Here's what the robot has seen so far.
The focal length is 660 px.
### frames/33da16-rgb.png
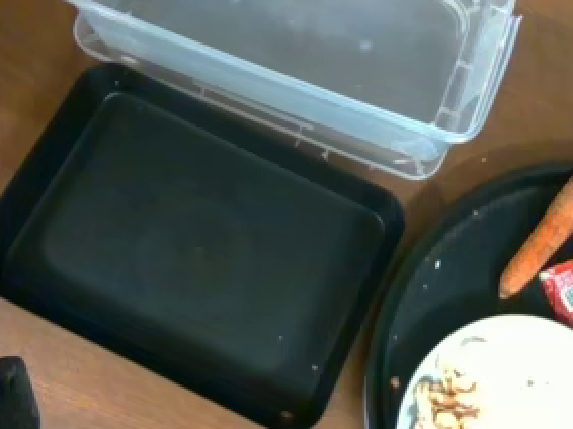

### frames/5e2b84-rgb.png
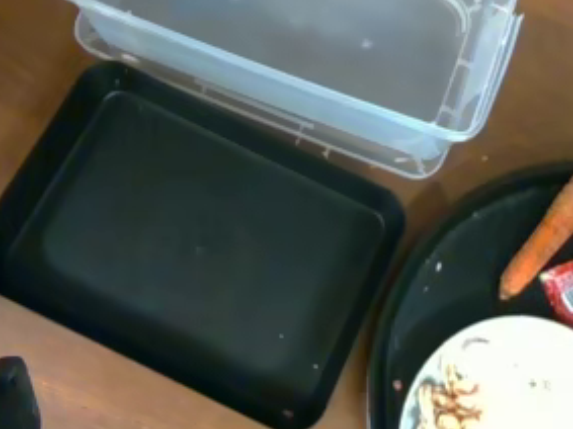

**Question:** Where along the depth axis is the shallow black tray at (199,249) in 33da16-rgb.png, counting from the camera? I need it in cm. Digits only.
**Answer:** 50.5

